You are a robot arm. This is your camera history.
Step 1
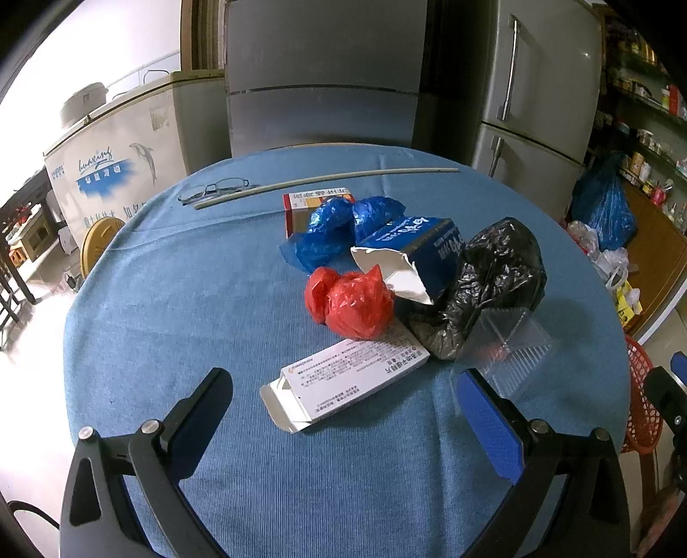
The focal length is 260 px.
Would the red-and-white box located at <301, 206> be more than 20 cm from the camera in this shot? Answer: Yes.
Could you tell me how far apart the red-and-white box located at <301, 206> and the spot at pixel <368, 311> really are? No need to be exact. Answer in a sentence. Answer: The actual distance between the red-and-white box located at <301, 206> and the spot at pixel <368, 311> is close to 16 cm.
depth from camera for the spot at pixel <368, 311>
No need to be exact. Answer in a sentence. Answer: The z-distance from the camera to the spot at pixel <368, 311> is 16 cm.
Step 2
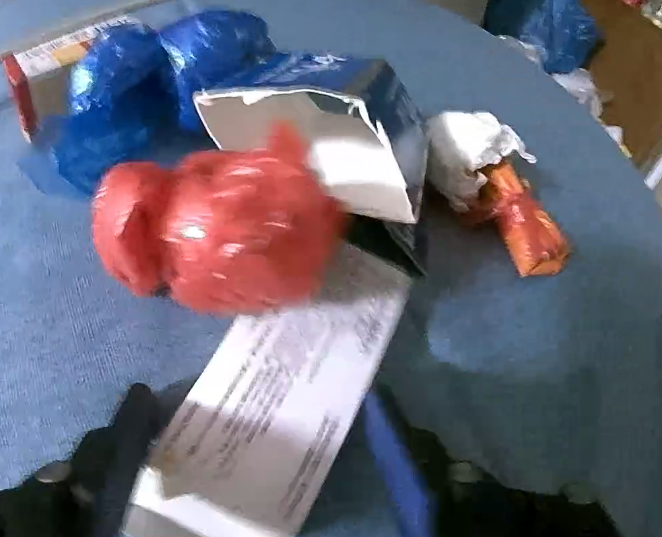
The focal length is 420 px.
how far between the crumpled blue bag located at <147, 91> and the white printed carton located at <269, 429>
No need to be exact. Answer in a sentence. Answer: The Euclidean distance from the crumpled blue bag located at <147, 91> to the white printed carton located at <269, 429> measures 14 cm.
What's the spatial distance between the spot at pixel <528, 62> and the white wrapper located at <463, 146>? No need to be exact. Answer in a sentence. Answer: The white wrapper located at <463, 146> lies at a distance from the spot at pixel <528, 62> of about 38 cm.
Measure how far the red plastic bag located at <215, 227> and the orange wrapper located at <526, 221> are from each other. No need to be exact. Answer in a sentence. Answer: Measured point to point, the red plastic bag located at <215, 227> and the orange wrapper located at <526, 221> are 15 cm apart.
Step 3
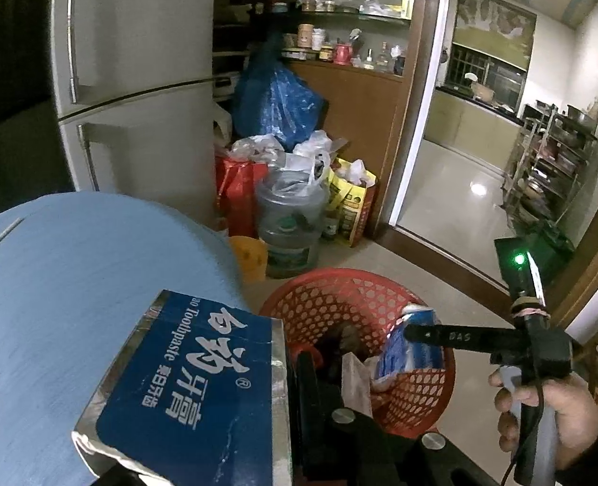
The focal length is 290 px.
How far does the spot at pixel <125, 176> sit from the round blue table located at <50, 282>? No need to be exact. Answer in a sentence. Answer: The distance separating the round blue table located at <50, 282> and the spot at pixel <125, 176> is roughly 58 cm.
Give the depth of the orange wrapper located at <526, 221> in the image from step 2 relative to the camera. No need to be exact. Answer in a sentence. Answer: The orange wrapper located at <526, 221> in the image from step 2 lies at roughly 18 cm from the camera.
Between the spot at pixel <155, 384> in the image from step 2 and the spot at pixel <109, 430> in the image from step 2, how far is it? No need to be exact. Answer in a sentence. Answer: Taking depth into account, the spot at pixel <109, 430> in the image from step 2 and the spot at pixel <155, 384> in the image from step 2 are 4 cm apart.
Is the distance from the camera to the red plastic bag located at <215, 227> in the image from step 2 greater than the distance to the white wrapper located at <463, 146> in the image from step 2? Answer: No.
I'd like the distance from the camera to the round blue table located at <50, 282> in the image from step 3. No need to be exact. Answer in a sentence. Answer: The round blue table located at <50, 282> in the image from step 3 lies at roughly 26 cm from the camera.
